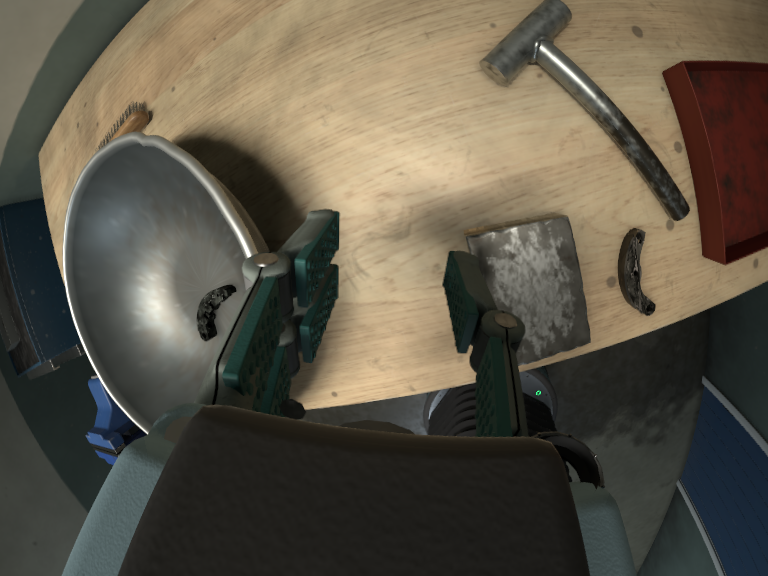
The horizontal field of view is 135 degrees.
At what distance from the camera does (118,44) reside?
28.8 centimetres

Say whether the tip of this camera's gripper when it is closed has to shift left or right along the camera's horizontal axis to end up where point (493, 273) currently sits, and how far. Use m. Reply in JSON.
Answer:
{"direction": "right", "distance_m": 0.082}

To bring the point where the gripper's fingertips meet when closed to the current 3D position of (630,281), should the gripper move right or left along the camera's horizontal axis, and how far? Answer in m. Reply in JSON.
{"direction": "right", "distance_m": 0.222}

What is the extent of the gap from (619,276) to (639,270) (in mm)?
21

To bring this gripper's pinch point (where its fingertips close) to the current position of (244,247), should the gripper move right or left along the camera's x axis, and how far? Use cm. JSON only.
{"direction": "left", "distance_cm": 9.2}

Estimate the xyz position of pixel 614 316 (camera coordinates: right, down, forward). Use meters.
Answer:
(0.227, 0.028, 0.265)

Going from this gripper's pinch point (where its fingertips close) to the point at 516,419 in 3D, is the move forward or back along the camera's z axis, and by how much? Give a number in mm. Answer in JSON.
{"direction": "back", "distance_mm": 66}

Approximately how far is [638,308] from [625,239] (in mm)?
67

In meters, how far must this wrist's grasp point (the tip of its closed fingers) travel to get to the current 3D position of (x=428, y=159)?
0.18

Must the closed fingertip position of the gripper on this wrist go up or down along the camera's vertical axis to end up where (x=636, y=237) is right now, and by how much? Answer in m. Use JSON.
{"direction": "up", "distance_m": 0.042}

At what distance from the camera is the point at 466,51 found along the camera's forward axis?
229 mm

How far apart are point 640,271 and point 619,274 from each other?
22mm

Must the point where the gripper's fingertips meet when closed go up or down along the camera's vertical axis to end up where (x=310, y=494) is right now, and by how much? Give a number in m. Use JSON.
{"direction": "down", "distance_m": 0.016}

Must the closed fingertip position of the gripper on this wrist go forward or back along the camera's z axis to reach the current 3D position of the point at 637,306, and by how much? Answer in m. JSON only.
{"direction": "forward", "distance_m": 0.109}

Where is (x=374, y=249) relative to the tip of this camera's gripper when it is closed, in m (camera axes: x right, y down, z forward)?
(-0.011, -0.033, 0.167)

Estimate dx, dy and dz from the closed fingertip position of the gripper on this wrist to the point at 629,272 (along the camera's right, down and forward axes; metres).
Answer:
(0.220, -0.011, 0.104)

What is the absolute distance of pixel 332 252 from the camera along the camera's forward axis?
0.429 feet

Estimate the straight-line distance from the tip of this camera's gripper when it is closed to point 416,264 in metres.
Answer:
0.17

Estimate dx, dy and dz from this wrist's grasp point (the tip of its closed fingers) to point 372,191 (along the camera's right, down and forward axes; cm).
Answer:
(-1.3, -8.4, 15.2)

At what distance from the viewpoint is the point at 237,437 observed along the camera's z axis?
2.0 centimetres
